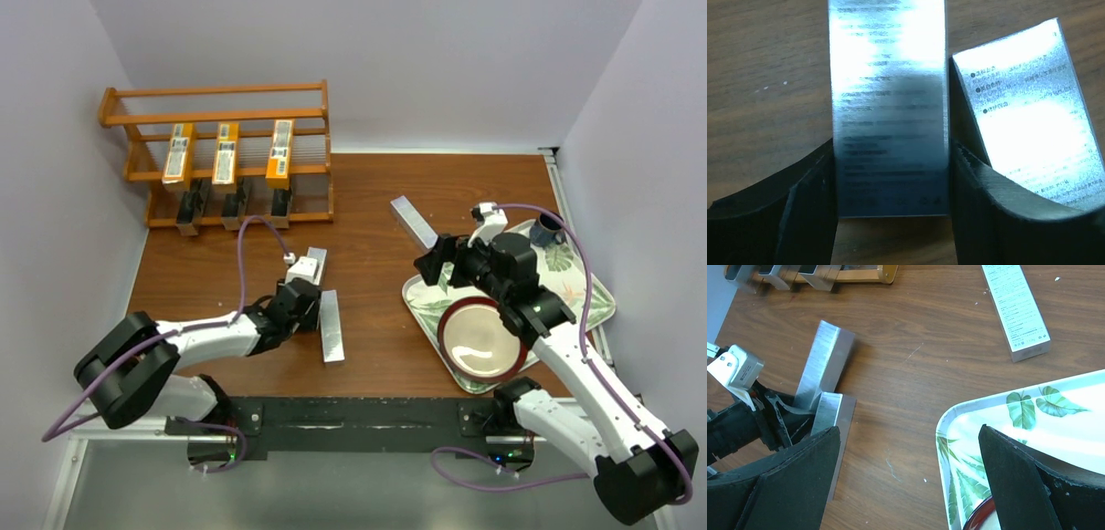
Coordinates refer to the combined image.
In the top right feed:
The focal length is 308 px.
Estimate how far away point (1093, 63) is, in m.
0.15
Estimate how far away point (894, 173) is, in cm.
11.7
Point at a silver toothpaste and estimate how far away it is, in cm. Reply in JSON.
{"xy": [888, 53], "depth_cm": 11.6}
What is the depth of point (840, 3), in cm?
11.4
